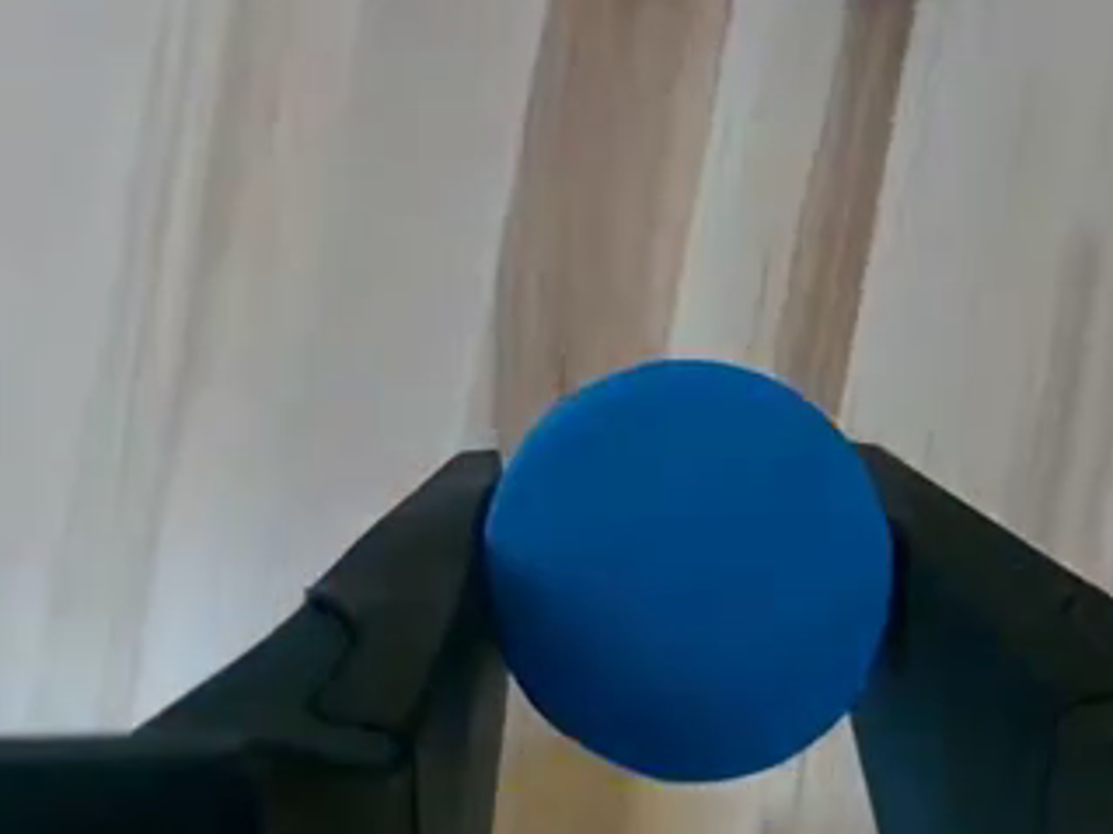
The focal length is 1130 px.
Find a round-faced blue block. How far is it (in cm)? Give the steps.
Position in the image: (685, 535)
Opposite edges: (650, 364), (732, 775)
Span in the image = √((732 - 650)² + (775 - 364)²) = 419 px
Actual span ≈ 3.1 cm
Depth = focal length · actual span / span in the image = 1130 · 3.1 / 419 = 8.4 cm
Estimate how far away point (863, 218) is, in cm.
27.7
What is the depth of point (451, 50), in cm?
27.1
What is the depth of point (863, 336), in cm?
27.7
